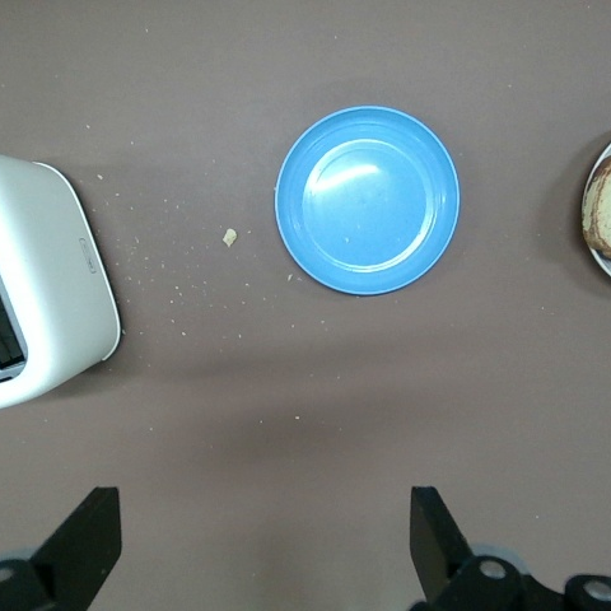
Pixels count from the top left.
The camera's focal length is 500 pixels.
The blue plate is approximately 20 cm in width.
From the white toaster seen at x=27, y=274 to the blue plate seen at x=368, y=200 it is 34 cm.
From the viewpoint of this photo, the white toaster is 41 cm away.
